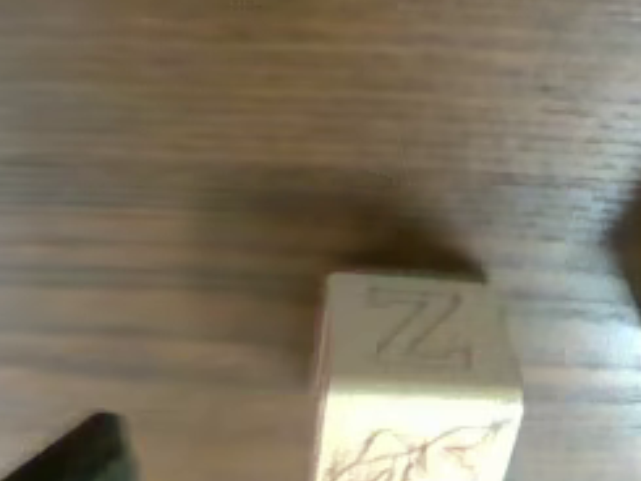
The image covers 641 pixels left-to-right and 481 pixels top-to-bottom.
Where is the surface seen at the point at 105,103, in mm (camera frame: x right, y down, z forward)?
(-34, -22, 136)

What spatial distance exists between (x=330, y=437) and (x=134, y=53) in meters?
0.07

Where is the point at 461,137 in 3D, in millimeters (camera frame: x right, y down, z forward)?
(24, -17, 138)

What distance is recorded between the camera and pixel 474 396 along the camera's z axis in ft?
0.43

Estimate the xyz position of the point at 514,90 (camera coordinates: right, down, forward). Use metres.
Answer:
(0.031, -0.024, 0.133)

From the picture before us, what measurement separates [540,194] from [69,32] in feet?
0.27

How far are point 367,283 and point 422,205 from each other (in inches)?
0.67

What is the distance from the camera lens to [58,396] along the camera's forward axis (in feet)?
0.56

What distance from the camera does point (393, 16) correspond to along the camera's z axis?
5.00 inches

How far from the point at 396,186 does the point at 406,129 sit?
0.036 ft

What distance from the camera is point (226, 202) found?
0.15 meters

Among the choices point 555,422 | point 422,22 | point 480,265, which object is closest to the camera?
point 422,22

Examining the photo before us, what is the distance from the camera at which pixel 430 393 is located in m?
0.13

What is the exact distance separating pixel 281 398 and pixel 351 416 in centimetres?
4.2

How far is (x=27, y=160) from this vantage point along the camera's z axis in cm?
14.3

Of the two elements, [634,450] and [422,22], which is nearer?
[422,22]

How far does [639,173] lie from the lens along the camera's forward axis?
0.464 feet

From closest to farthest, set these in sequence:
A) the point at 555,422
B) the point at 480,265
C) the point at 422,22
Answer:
the point at 422,22 → the point at 480,265 → the point at 555,422

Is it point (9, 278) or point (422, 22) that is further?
point (9, 278)

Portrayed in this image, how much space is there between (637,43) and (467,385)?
6.0cm

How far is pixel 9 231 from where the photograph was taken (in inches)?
5.92

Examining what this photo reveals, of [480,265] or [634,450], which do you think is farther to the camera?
[634,450]

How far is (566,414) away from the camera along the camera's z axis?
172mm
